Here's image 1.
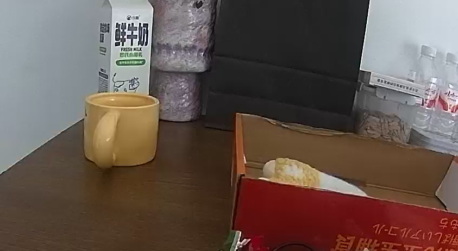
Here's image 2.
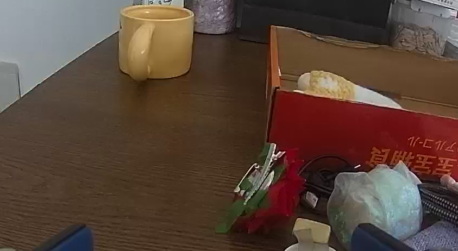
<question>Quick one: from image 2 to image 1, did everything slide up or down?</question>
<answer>down</answer>
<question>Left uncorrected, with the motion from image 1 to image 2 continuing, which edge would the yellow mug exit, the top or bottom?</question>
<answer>top</answer>
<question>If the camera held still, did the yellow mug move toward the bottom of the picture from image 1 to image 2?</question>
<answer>no</answer>
